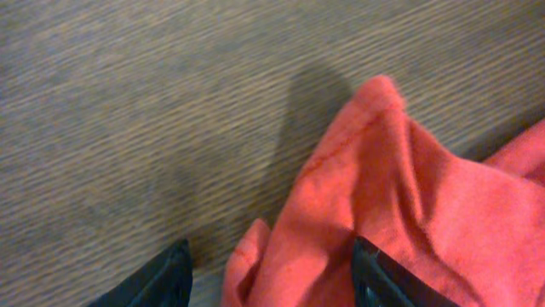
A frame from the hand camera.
On the wrist cam picture, the fabric at column 447, row 210 is away from where the fingers aim, vertically, by 0.4 inches up.
Taken left-right from the claw, the fabric at column 447, row 210 is located 2.5 inches right.
In the pointing direction, the distance still to close between the jaws and the fabric at column 447, row 210 is 0.3 inches.
